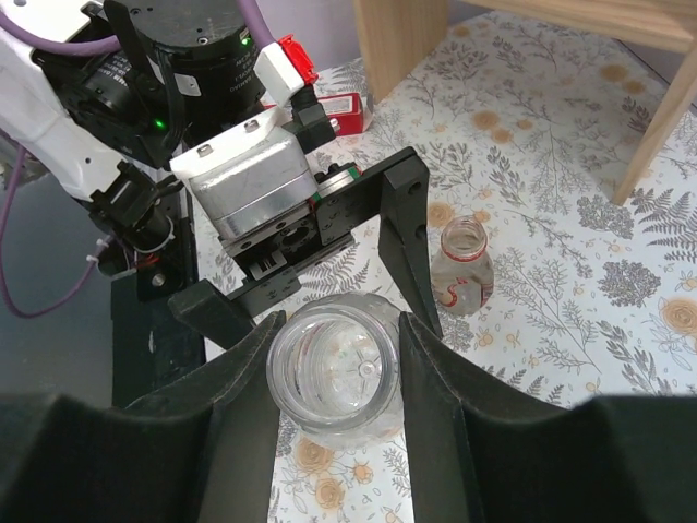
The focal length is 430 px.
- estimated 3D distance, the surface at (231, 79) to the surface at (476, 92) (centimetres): 56
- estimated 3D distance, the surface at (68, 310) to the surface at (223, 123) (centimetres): 53
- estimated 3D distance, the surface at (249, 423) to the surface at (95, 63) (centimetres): 26
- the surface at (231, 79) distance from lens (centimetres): 21
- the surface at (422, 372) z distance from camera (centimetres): 9
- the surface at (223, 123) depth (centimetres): 23
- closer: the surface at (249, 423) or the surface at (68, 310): surface at (249, 423)
